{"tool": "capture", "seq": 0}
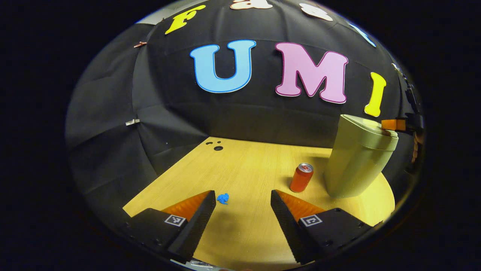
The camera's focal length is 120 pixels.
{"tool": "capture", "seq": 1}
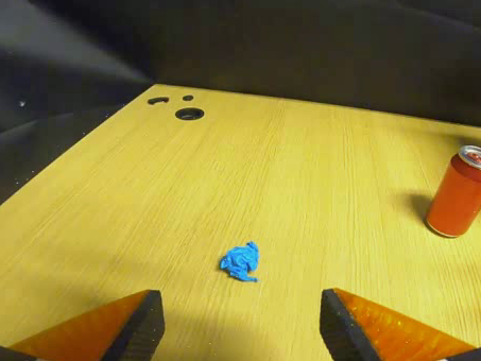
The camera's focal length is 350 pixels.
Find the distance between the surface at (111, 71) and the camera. That's 667 millimetres.
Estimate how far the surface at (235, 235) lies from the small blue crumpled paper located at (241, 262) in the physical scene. It's about 50 millimetres.
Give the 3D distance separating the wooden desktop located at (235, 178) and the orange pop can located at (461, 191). ~290 millimetres
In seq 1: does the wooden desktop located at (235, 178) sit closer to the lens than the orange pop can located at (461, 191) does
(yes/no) no
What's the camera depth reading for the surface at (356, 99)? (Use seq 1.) I'd say 626 millimetres.
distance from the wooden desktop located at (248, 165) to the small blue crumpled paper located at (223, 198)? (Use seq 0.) Roughly 220 millimetres.
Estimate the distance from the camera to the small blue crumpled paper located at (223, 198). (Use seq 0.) 350 millimetres.
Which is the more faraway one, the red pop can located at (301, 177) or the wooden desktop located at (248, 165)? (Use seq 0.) The wooden desktop is further away.
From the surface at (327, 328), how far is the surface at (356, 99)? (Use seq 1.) Roughly 581 millimetres.
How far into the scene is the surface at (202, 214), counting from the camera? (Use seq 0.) It's roughly 95 millimetres from the lens.
